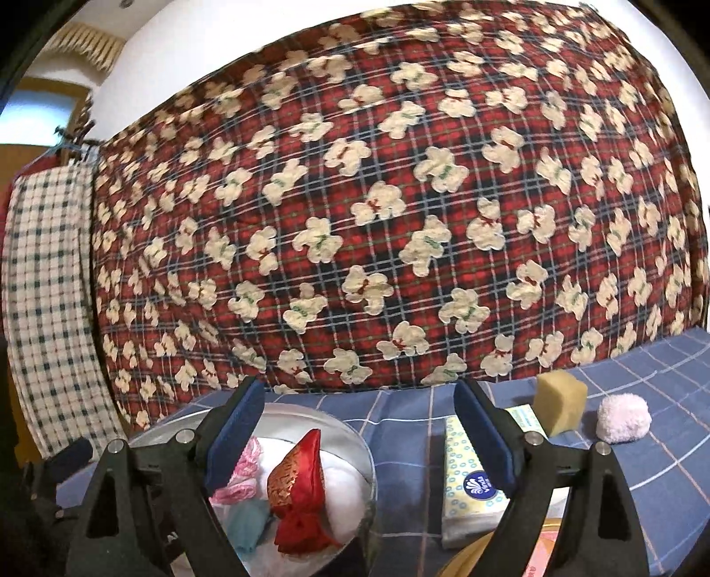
The depth of the spot at column 446, row 332 is 39.4 centimeters.
The spot at column 143, row 165 sits 47.8 centimeters from the camera.
The camera's distance to the spot at column 189, row 116 comes out to 40.7 centimeters.
The spot at column 164, row 293 is at a depth of 50.6 centimeters.
The straight-line distance between the spot at column 446, row 332 and the spot at column 436, row 298 is 5.5 centimeters.
The camera is separated from the spot at column 138, row 238 by 48.1 centimeters.
